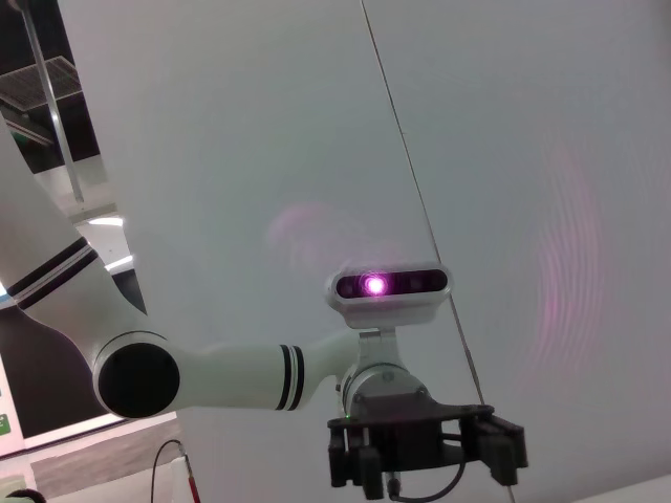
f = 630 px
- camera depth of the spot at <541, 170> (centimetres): 79.1
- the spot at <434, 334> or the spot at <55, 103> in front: spot at <434, 334>
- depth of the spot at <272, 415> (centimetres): 80.3
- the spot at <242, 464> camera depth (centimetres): 80.9
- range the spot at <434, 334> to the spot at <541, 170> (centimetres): 24.5
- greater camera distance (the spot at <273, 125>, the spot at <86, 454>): spot at <86, 454>
